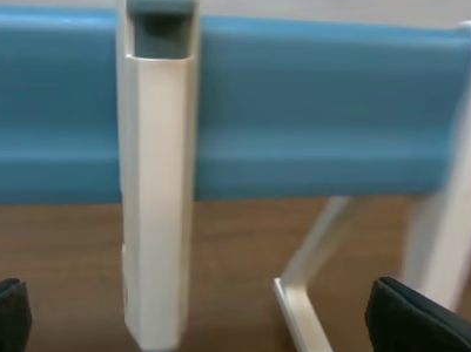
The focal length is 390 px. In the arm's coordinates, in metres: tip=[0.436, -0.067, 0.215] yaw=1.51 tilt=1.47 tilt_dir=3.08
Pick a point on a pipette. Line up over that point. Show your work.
Pipette: at (156, 174)
Spot straight below the gripper: below the picture
Offset right in the picture ≈ -0.016 m
Offset up in the picture ≈ 0.042 m
Picture right, in the arm's axes = (cos(yaw), sin(yaw)) = (cos(1.51), sin(1.51)) = (0.061, 0.998)
Picture up, in the arm's axes = (-sin(yaw), cos(yaw)) = (-0.998, 0.061)
Move = offset right * picture right + offset up * picture up = -0.016 * (0.061, 0.998) + 0.042 * (-0.998, 0.061) = (-0.043, -0.013) m
Target = tip + move = (0.436, -0.067) + (-0.043, -0.013) = (0.393, -0.080) m
Distance to move = sqrt((-0.043)^2 + (-0.013)^2) = 0.045 m
Already lined up (within 0.02 m)? 0.045 >= 0.02, so no
